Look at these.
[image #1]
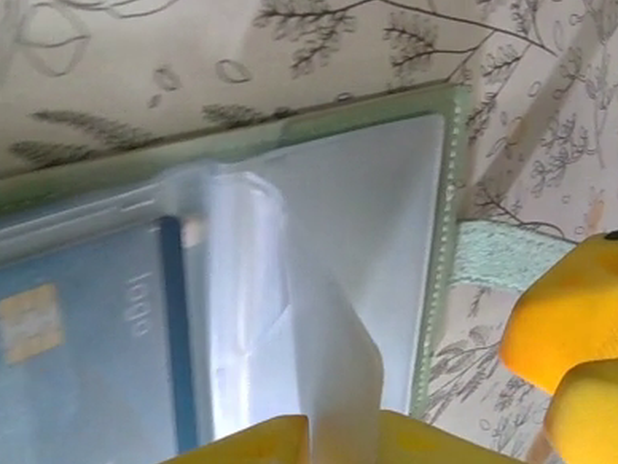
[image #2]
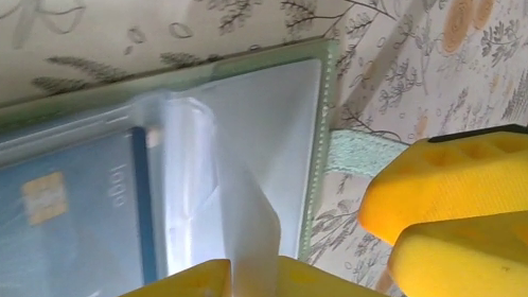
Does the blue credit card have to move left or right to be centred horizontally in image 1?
right
